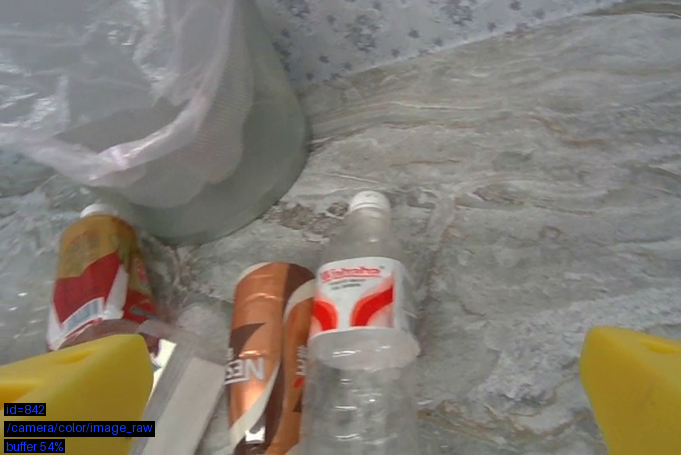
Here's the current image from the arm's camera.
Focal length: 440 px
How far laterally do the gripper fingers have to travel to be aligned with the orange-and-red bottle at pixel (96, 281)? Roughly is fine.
Left: 21 cm.
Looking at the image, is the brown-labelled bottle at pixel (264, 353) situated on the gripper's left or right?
Left.
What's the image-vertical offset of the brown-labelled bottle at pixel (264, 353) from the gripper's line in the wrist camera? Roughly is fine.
Down: 13 cm.
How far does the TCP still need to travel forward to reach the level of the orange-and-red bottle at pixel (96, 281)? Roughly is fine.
About 21 cm.
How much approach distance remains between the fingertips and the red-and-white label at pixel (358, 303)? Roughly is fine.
About 13 cm.
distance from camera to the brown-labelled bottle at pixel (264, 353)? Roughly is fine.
About 26 cm.
